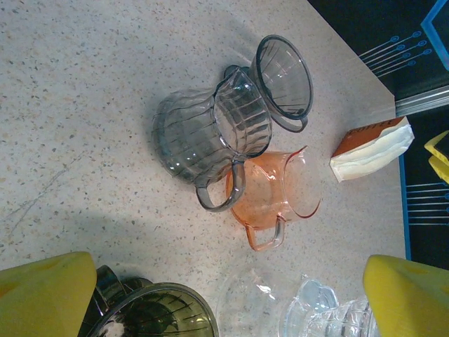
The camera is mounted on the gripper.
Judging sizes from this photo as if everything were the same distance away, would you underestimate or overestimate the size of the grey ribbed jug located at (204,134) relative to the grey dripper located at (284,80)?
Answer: overestimate
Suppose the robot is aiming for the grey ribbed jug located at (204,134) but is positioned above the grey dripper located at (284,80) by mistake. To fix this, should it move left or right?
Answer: left
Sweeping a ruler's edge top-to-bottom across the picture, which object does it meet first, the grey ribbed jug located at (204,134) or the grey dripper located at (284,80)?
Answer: the grey dripper
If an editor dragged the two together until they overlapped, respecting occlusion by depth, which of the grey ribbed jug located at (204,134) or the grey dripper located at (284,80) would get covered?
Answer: the grey dripper
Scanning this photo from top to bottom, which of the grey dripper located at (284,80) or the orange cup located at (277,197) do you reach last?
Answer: the orange cup
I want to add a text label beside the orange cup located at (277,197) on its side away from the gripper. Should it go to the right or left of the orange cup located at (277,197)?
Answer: right
